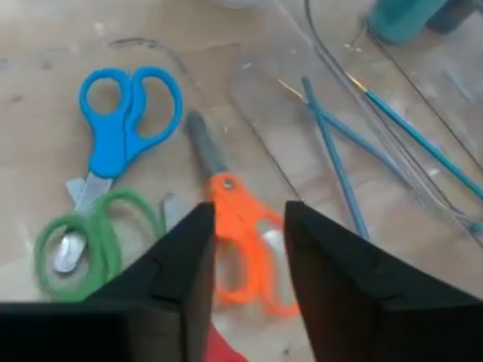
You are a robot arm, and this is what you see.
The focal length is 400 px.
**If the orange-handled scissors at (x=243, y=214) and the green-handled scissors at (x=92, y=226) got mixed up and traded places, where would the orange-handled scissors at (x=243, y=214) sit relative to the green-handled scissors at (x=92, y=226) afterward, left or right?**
Left

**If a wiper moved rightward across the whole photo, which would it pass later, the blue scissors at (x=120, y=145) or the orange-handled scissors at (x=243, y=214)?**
The orange-handled scissors

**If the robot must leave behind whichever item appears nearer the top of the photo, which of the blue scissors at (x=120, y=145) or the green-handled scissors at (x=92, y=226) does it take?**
The green-handled scissors

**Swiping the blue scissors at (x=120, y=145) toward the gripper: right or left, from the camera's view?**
Right

